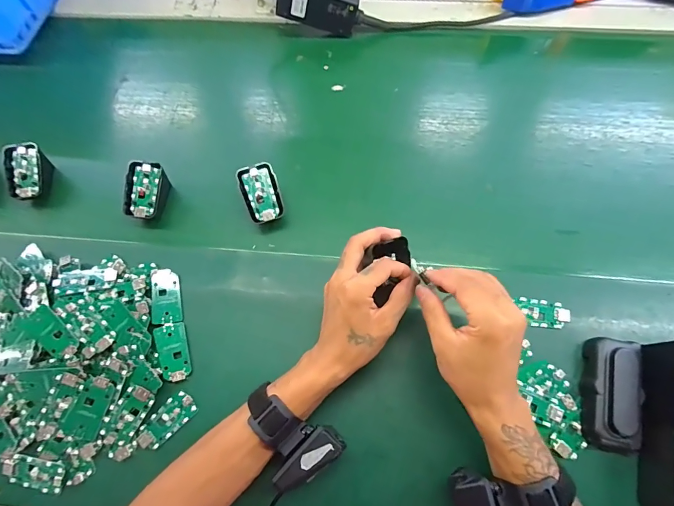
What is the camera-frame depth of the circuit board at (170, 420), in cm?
39.2
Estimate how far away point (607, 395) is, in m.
0.35
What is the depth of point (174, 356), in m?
0.40
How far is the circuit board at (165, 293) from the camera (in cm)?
42.5
